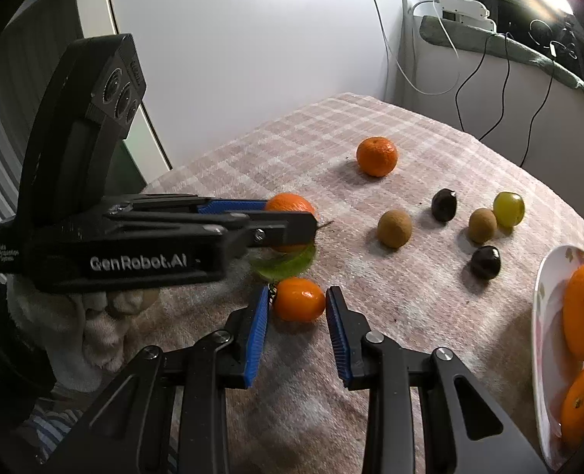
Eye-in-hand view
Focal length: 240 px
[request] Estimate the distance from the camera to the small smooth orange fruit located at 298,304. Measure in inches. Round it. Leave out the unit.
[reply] 4
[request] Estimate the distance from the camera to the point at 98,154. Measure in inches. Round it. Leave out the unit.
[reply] 3
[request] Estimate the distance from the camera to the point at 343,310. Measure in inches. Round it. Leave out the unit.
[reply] 4
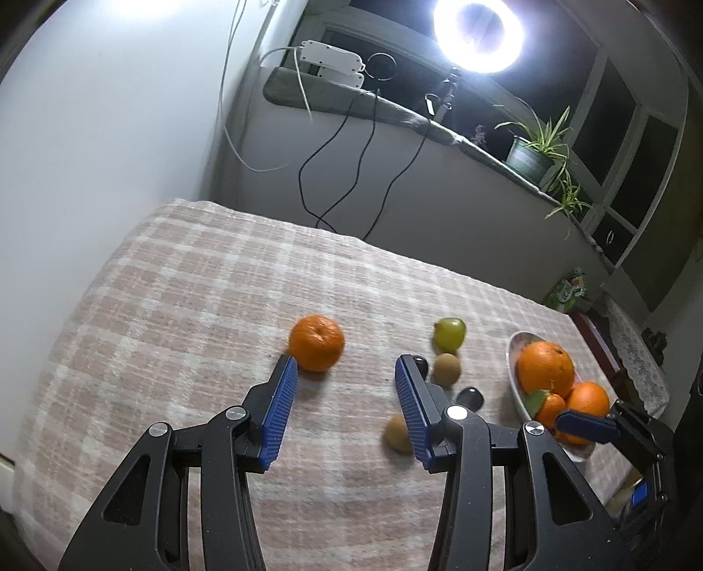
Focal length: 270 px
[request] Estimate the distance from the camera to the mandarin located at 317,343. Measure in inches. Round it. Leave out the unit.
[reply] 7
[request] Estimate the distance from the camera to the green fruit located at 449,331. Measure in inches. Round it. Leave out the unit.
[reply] 10
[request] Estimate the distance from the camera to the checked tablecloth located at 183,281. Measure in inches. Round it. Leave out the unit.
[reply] 8
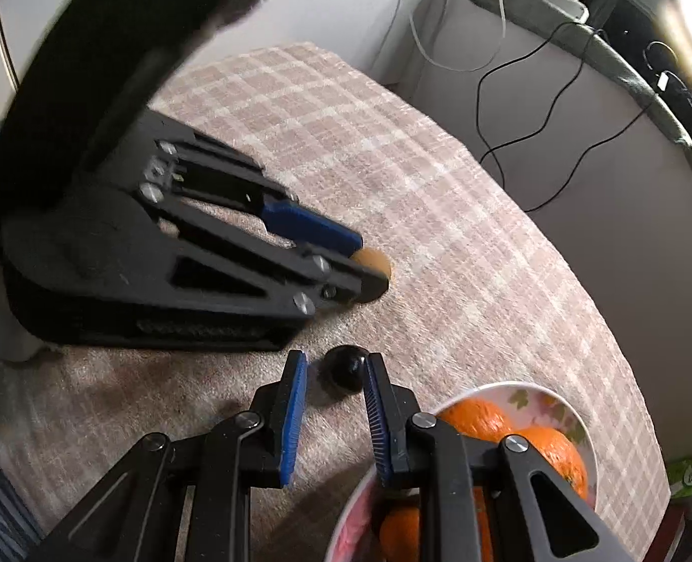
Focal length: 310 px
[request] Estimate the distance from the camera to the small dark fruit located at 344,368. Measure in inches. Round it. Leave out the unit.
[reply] 5
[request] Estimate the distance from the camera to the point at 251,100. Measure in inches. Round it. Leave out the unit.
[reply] 9
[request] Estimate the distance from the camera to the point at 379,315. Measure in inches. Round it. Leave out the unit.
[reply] 7
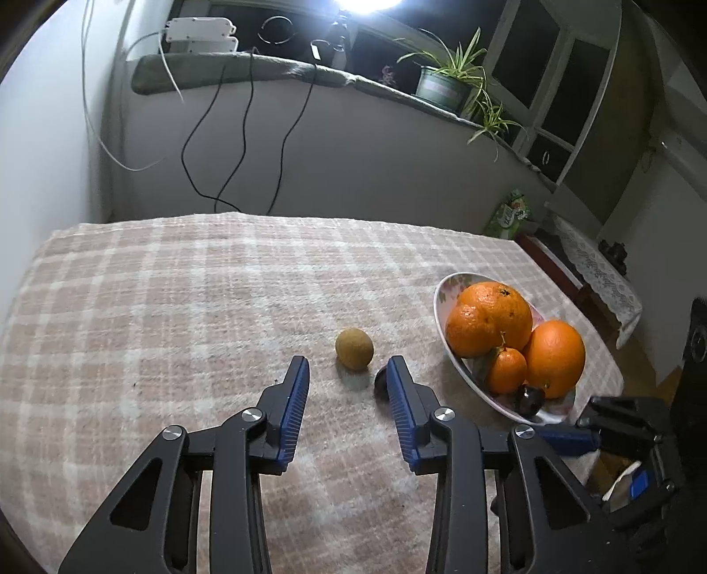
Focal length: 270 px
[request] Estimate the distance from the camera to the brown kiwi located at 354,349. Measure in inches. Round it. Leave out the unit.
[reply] 7
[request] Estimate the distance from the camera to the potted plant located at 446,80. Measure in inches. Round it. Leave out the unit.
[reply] 20
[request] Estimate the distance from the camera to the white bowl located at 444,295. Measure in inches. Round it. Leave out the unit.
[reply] 9
